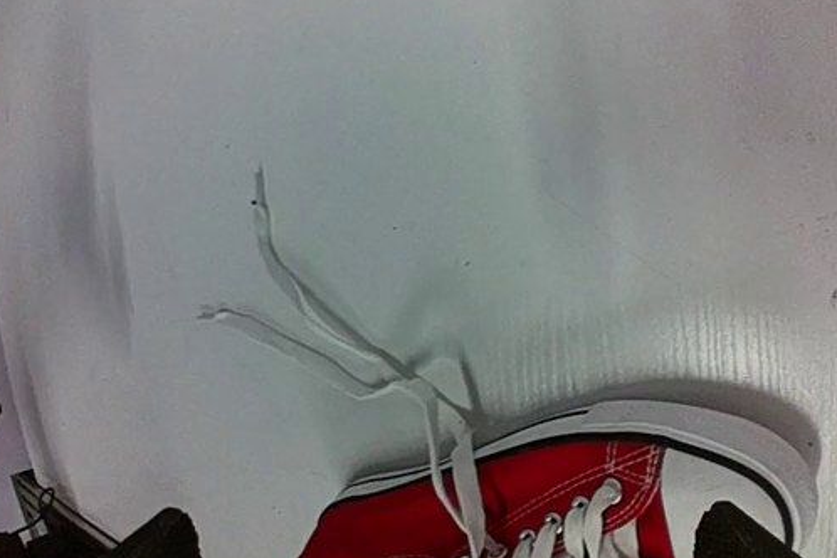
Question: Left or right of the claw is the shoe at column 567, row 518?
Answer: The shoe at column 567, row 518? right.

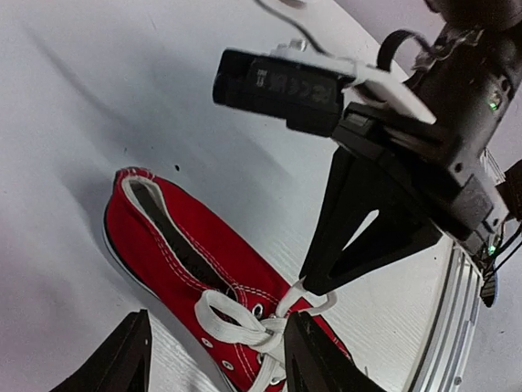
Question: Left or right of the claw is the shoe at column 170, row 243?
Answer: The shoe at column 170, row 243? left.

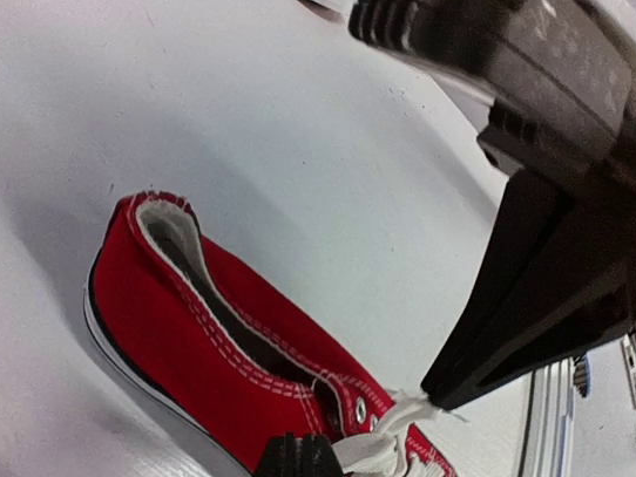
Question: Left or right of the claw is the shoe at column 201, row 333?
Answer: The shoe at column 201, row 333? left.

